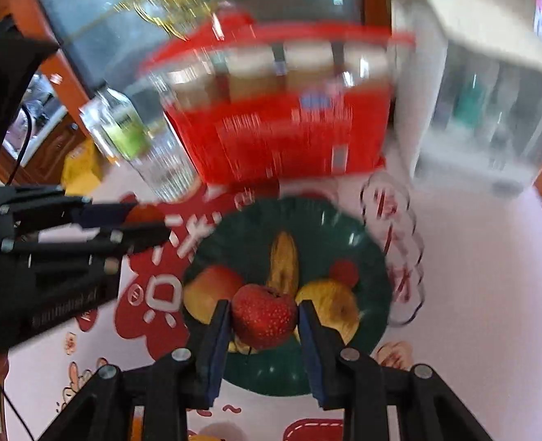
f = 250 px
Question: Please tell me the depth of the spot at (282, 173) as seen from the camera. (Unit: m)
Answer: 0.358m

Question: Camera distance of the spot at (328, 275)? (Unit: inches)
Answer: 10.9in

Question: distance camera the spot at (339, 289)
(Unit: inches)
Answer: 8.8in

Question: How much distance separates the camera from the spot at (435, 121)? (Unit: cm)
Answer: 24.9cm

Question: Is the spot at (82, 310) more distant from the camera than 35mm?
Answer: Yep

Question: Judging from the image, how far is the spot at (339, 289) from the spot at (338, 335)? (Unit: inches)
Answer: 5.5in

